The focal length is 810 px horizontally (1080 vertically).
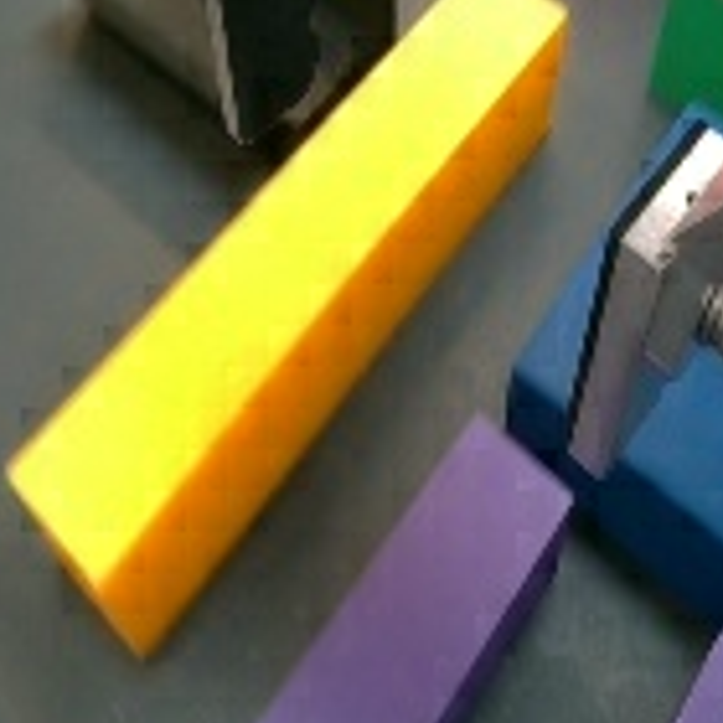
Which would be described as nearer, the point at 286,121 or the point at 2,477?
the point at 2,477

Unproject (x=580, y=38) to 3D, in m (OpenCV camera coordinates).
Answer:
(0.087, -0.095, 0.319)

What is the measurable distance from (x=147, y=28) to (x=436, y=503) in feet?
0.540

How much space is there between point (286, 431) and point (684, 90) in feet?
0.581

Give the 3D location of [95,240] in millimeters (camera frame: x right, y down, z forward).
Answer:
(-93, -32, 286)

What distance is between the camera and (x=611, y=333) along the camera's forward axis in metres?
0.123

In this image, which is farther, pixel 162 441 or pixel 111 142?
pixel 111 142

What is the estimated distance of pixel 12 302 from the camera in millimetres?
276

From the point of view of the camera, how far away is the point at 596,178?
28.4 cm

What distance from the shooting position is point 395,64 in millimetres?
261

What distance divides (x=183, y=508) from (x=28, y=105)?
180 mm

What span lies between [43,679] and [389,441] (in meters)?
0.108

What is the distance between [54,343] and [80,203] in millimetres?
48

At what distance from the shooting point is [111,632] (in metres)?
0.220

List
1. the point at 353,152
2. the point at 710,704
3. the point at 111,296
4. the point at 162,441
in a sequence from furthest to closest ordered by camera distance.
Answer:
1. the point at 111,296
2. the point at 353,152
3. the point at 162,441
4. the point at 710,704

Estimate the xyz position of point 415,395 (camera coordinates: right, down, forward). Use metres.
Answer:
(0.017, 0.008, 0.248)

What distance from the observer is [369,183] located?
238mm

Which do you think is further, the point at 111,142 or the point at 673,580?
the point at 111,142

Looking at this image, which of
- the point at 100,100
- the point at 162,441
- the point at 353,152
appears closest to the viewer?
the point at 162,441

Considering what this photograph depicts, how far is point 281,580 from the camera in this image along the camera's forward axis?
22.3 centimetres

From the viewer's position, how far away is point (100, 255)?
0.283m

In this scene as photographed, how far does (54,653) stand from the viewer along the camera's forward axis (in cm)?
21.8
